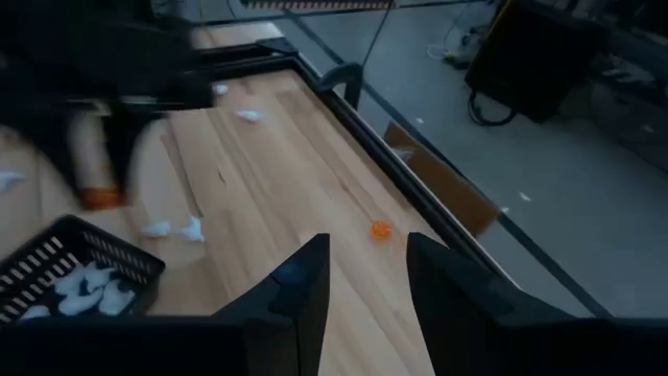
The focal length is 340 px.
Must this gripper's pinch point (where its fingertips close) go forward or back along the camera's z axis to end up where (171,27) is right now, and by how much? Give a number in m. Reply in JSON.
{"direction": "forward", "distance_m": 0.104}

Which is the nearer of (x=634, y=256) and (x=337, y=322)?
(x=337, y=322)

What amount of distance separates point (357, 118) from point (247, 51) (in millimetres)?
254

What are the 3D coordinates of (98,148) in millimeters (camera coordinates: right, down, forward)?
(-167, -28, 234)

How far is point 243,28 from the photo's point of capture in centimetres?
68.2

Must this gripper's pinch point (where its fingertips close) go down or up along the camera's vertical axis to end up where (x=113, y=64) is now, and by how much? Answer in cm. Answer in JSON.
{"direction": "up", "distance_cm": 9.3}

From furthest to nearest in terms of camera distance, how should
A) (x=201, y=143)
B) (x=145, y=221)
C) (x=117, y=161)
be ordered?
(x=201, y=143)
(x=145, y=221)
(x=117, y=161)

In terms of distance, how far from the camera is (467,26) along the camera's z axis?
3131 millimetres

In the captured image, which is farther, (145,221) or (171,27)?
(145,221)

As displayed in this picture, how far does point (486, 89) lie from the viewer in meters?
2.255

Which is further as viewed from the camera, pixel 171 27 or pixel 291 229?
pixel 291 229

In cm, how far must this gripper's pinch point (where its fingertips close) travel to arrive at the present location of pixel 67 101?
21.6

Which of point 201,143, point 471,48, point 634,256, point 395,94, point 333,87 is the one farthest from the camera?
point 471,48

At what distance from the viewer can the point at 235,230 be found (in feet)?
1.260

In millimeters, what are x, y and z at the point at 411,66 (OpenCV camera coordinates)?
(543, -892, 2463)

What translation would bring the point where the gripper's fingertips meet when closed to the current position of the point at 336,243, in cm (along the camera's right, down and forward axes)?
(-1.1, 4.5, 28.5)

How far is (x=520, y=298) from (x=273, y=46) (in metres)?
0.650

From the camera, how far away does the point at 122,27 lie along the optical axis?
18.9cm

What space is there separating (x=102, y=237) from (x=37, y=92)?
0.489 feet

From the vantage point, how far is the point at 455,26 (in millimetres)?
3095

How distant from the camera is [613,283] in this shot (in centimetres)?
144.6

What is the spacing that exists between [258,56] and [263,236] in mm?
376

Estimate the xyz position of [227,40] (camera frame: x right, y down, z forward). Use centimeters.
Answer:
(-21.0, -28.2, 63.9)

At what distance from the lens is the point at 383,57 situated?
8.153 feet

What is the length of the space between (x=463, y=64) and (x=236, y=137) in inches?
101.04

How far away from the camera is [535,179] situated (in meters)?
1.830

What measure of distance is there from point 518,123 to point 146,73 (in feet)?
7.774
